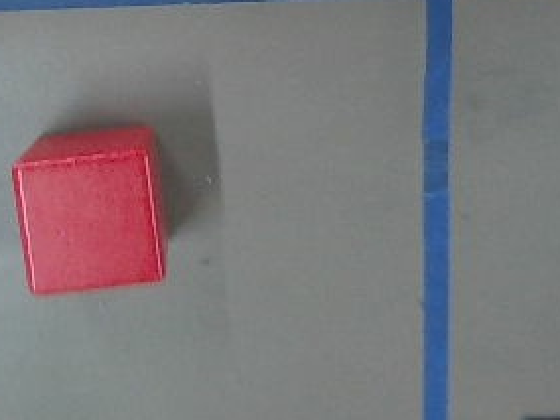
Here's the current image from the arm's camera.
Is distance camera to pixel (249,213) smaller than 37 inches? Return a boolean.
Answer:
True
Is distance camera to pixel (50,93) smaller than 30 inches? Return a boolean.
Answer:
True
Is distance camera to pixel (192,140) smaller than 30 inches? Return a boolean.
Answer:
True
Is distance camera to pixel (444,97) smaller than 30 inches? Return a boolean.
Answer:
True
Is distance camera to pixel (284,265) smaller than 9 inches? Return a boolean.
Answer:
False
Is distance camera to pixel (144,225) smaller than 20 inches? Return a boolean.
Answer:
True
